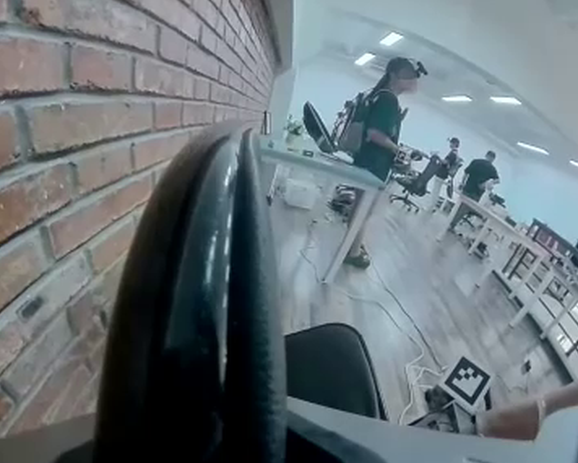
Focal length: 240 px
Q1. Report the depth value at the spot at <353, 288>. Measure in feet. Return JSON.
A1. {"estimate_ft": 6.2}

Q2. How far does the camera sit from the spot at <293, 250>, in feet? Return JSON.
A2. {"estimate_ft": 6.7}

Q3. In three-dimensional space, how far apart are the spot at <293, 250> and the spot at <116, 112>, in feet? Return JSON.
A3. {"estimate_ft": 6.0}

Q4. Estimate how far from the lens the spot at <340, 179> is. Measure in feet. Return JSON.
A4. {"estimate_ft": 4.7}

